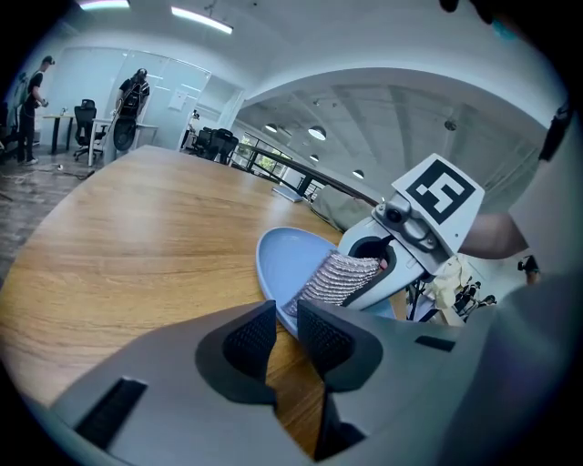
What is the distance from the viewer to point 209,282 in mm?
128

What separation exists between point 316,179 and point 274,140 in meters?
5.942

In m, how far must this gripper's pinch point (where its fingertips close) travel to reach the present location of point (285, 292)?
0.045

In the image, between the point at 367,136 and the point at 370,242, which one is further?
the point at 367,136

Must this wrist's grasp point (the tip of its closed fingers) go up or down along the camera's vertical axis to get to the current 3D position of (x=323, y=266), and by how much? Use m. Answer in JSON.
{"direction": "up", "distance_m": 0.023}

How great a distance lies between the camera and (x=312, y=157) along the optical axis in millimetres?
5535

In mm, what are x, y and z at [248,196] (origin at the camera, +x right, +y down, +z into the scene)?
(-128, -118, 416)

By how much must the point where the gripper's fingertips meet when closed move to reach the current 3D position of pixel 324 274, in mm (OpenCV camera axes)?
(25, -16, 9)

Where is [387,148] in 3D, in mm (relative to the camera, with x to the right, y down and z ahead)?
(3207, -2747, 3454)

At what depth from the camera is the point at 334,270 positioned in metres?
0.117

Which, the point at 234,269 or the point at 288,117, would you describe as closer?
the point at 234,269

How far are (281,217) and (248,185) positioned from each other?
0.259 metres

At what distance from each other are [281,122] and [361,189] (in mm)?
4407

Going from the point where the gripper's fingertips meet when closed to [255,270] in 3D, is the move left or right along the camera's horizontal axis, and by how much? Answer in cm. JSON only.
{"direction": "left", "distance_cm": 5.2}

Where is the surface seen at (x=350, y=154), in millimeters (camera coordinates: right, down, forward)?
(2460, -3166, 4759)

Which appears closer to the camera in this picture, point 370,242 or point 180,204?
point 370,242

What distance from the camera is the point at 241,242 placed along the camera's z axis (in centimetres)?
21.1

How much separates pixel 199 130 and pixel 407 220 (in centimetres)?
568.8

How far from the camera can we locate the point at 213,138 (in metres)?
1.819

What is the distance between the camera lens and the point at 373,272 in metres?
0.130

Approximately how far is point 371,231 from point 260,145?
6.737 meters

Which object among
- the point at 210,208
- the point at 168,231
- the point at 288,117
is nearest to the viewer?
the point at 168,231

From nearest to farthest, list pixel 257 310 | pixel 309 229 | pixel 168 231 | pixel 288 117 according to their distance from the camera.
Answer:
pixel 257 310 → pixel 168 231 → pixel 309 229 → pixel 288 117

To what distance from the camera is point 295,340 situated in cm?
11.7

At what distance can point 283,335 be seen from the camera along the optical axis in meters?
0.118

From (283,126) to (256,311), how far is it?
6879 mm

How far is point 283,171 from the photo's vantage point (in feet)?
17.508
